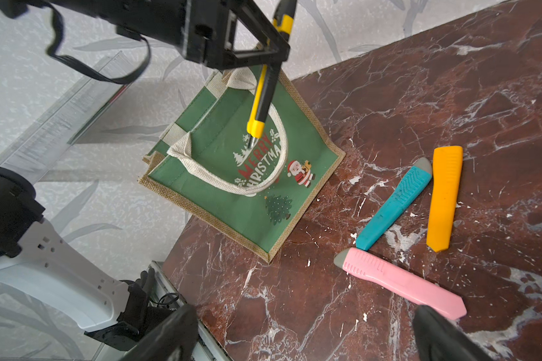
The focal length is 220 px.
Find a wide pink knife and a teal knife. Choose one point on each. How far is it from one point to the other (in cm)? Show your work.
Wide pink knife: pixel (363, 265), depth ≈ 29.7 cm
Teal knife: pixel (418, 176), depth ≈ 31.4 cm
Offset across the image ≈ 13.9 cm
Depth offset = 31.4 − 29.7 = 1.7 cm
Straight-line distance = √(offset across the image² + depth offset²) = √(13.9² + 1.7²) = 14.0 cm
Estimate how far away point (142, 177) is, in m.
0.278
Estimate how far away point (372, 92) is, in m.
0.491
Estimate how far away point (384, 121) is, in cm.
42.5
